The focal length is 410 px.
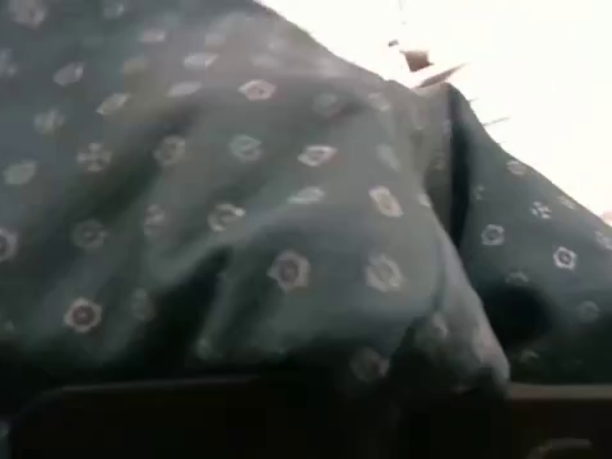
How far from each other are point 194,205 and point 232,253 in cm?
1.2

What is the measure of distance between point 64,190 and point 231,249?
3.3 cm

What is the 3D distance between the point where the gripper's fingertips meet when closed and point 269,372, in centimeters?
5.2

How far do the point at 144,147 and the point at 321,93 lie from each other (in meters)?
0.033

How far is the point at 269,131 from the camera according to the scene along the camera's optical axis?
0.238 feet

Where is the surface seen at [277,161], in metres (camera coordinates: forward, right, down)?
(0.071, -0.005, -0.012)

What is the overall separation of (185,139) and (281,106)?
0.059ft

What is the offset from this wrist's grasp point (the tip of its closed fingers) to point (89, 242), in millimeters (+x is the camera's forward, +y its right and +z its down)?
(-39, -48, -18)

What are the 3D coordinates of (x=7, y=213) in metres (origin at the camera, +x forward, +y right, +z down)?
(0.070, -0.050, -0.003)

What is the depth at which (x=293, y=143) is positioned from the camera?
72mm

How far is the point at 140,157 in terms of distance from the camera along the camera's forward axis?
0.073 m

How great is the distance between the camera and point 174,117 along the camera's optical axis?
2.92 inches

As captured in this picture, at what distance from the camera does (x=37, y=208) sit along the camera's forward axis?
0.070m

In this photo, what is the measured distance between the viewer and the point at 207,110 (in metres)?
0.074

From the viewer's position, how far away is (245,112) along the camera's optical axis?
0.073 metres

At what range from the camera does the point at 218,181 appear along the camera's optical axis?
0.227ft

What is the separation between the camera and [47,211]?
0.230 feet

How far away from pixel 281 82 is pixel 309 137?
0.48 inches

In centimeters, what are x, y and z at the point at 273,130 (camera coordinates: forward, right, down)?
(7.3, -0.6, -1.7)
